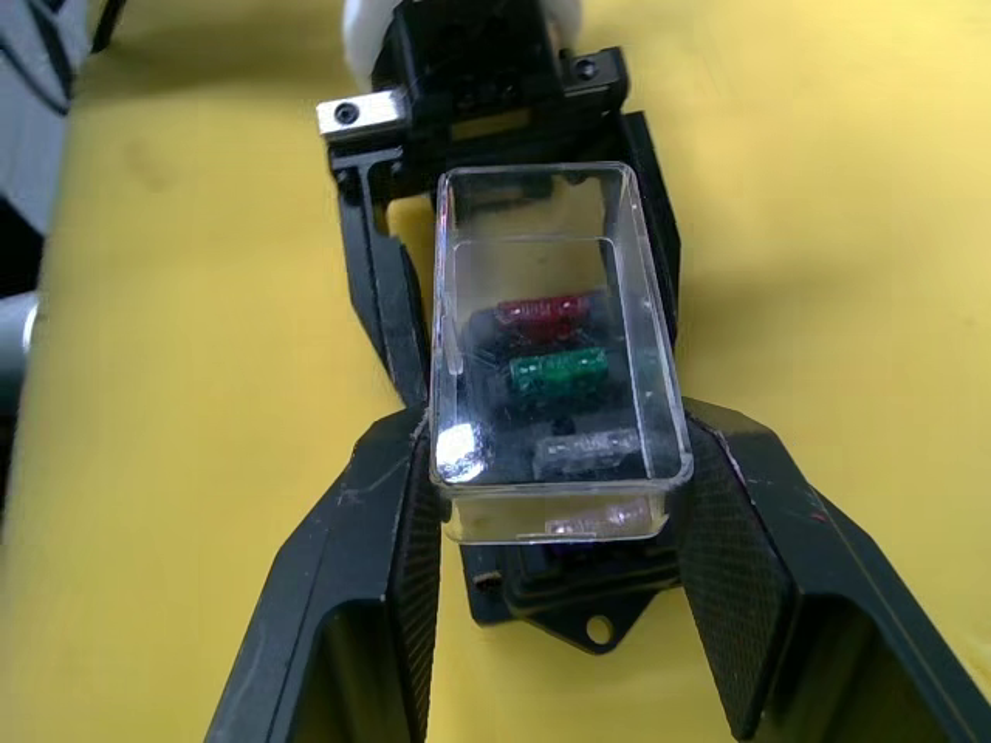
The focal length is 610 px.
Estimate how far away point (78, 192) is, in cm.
20.0
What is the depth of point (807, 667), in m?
0.06
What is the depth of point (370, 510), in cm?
6.7
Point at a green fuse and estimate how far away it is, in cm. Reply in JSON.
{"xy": [573, 372], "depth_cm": 9.7}
